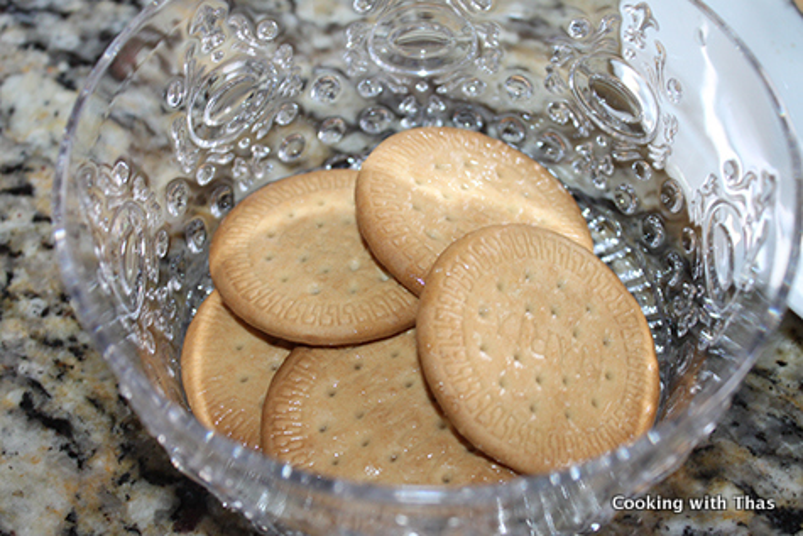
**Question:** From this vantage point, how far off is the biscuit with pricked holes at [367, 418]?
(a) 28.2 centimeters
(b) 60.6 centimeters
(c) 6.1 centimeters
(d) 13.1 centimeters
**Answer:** (a)

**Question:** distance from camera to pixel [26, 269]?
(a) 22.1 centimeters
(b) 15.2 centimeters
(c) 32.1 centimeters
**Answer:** (c)

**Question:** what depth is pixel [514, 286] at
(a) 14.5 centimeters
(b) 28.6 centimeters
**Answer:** (b)

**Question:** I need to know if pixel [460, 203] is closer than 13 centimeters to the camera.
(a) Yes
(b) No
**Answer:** (b)

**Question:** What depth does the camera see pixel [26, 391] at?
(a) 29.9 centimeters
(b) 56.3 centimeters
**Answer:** (a)

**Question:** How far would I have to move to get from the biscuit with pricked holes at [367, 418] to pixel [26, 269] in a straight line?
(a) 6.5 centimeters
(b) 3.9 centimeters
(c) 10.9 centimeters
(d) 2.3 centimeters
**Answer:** (c)

